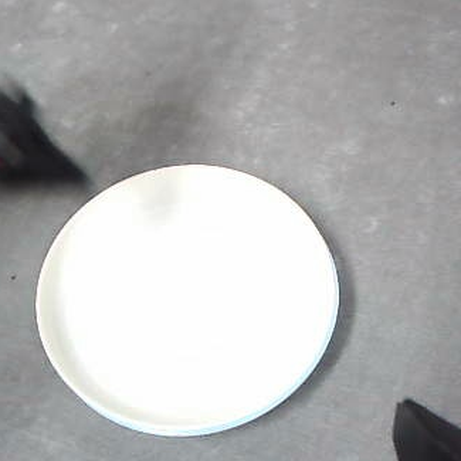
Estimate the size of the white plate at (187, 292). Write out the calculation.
True span ≈ 20.1 cm
Opposite edges: (85, 402), (288, 199)
Span in pixels = √((288 - 85)² + (402 - 199)²) = 287 px
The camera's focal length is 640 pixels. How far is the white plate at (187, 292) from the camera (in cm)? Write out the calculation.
Depth = focal length × true span / span in pixels = 640 × 20.1 / 287 = 44.8 cm
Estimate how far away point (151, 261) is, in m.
0.477
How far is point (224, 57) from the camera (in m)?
0.600
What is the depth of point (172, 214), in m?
0.494
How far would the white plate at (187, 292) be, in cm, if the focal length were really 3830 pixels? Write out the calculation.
Depth = focal length × true span / span in pixels = 3830 × 20.1 / 287 = 268.2 cm
